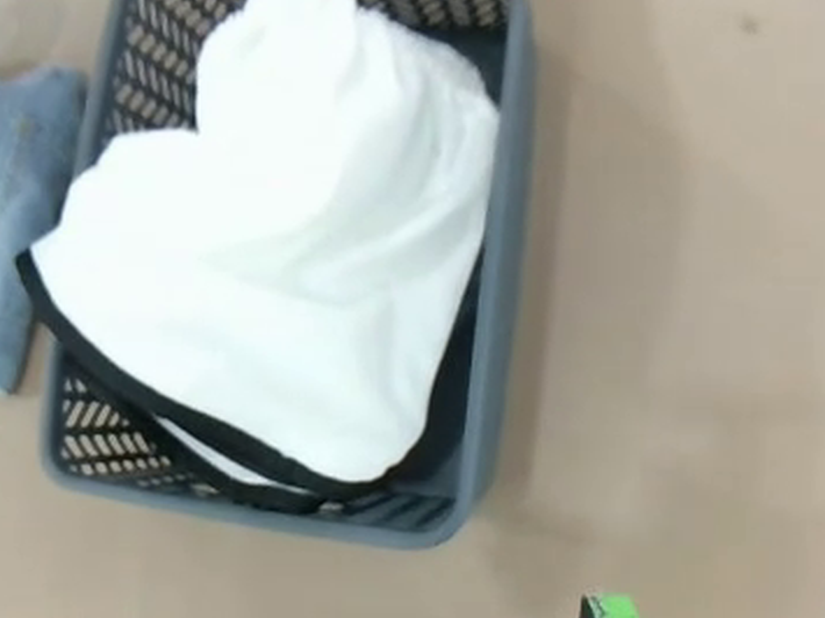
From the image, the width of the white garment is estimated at 16.5 centimeters.
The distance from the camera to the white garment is 34.9 centimeters.
